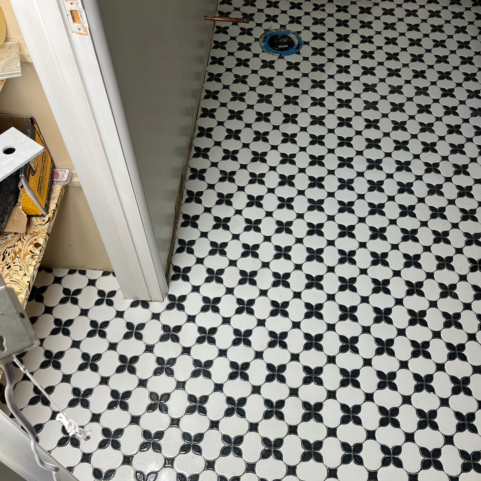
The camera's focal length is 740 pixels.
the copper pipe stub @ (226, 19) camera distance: 2.71 metres
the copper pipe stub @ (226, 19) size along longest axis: 0.17 metres
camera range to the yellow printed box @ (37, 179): 1.81 metres
